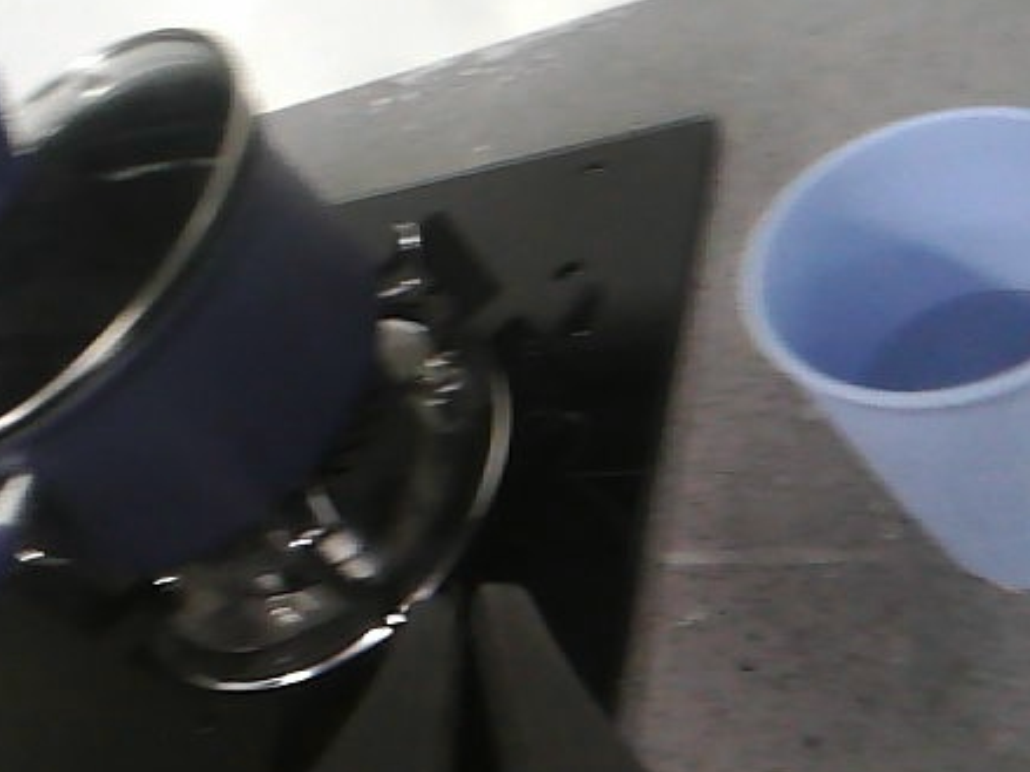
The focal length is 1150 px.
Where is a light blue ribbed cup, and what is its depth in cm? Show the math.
Position in the image: (949, 282)
Endpoints: (948, 551), (953, 110)
Span in the image = √((953 − 948)² + (551 − 110)²) = 441 px
Real span ≈ 11.0 cm
Distance from the camera = focal length × real span / span in the image = 1150 × 11.0 / 441 = 28.7 cm
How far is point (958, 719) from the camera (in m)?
0.30
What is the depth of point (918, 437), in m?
0.24
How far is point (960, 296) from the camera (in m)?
0.30
